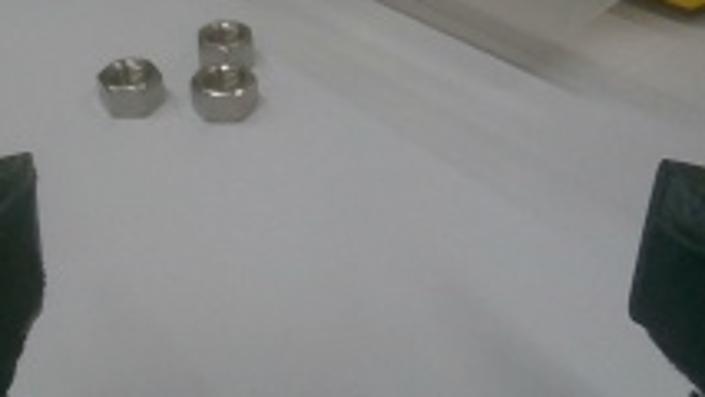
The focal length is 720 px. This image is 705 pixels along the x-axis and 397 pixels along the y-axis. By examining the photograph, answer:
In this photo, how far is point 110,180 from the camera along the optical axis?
22.1cm

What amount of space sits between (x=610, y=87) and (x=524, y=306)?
116mm

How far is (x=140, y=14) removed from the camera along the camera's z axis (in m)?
0.303

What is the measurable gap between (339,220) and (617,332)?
78 mm

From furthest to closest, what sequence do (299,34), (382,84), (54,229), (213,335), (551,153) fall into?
(299,34)
(382,84)
(551,153)
(54,229)
(213,335)

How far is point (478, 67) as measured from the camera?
28.0 centimetres

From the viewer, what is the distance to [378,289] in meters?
0.194

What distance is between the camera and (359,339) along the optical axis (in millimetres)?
182

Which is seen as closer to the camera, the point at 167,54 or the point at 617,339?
the point at 617,339

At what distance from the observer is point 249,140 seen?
0.240m

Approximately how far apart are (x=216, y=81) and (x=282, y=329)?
0.107 meters

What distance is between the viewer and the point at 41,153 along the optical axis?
9.03 inches

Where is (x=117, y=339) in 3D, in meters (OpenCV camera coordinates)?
(-0.059, 0.035, 0.177)

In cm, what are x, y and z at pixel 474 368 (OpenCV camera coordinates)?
(2.8, 4.0, 17.8)

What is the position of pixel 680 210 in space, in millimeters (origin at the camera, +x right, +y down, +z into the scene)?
(37, 1, 89)

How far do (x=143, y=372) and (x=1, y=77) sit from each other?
0.154m

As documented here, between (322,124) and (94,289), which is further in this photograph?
(322,124)

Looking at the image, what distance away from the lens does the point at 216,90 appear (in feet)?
0.830

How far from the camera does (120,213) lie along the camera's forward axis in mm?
210

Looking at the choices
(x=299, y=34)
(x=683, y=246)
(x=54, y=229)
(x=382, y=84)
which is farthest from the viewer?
(x=299, y=34)

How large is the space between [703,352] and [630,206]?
0.144 m

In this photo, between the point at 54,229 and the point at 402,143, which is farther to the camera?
the point at 402,143

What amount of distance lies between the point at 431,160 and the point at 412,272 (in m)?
0.050
